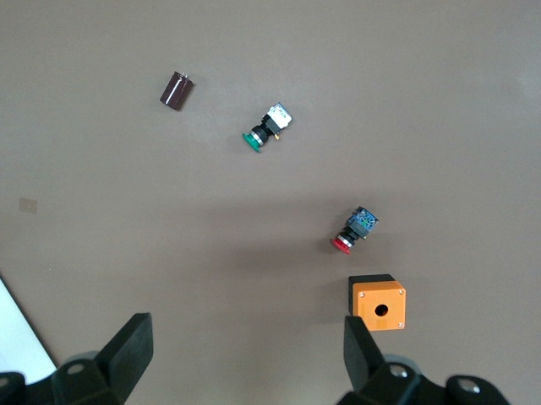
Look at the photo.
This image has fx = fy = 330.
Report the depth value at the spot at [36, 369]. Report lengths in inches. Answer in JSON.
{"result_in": 22.9}

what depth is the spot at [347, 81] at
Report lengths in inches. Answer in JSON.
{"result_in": 20.4}

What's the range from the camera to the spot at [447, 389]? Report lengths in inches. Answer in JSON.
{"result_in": 3.8}

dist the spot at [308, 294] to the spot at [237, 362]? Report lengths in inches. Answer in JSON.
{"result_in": 7.4}

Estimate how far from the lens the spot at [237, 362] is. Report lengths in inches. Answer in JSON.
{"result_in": 23.9}

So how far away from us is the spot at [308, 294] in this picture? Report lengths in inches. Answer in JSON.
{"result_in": 23.0}

